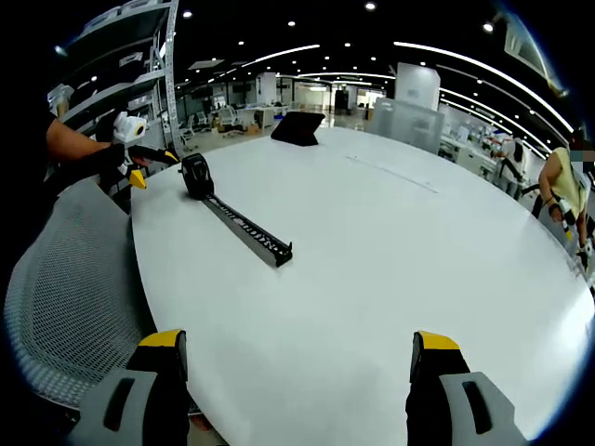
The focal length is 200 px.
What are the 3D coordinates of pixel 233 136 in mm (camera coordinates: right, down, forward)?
(-1461, -2223, 3794)

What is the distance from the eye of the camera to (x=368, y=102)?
4550mm

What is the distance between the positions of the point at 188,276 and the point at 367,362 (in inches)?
8.44

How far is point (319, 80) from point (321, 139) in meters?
6.037

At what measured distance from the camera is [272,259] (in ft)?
0.752

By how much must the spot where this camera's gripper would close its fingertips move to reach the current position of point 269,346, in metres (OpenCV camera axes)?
(-0.031, 0.034, 0.027)

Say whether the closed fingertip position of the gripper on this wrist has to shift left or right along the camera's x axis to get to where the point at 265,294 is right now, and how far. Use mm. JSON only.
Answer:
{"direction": "left", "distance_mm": 39}

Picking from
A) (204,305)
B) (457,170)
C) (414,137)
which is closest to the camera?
(204,305)

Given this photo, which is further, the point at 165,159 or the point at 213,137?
the point at 213,137

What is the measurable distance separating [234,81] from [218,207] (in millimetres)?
6356

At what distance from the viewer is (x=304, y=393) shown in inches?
4.68

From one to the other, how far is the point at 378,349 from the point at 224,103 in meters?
6.203

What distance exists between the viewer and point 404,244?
249 millimetres

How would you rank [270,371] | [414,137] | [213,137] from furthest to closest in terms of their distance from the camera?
[213,137]
[414,137]
[270,371]

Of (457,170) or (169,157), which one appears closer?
(169,157)

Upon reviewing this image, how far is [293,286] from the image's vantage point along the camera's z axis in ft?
0.662

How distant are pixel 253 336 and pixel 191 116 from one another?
19.289 ft

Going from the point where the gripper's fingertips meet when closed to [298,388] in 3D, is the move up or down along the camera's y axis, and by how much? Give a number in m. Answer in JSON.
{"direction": "down", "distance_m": 0.059}

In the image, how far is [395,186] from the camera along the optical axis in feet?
1.269

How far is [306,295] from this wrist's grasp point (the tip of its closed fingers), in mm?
68

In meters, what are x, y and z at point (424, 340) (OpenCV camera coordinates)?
(0.072, 0.061, 0.086)

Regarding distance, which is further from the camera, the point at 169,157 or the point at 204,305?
the point at 169,157

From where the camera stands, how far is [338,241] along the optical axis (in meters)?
0.256

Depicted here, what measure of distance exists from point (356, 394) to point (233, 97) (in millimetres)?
6481

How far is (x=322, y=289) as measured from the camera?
0.199 metres

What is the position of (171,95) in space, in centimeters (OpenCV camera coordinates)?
(-74.0, -81.6, 73.4)

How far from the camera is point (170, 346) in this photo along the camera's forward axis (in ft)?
0.263
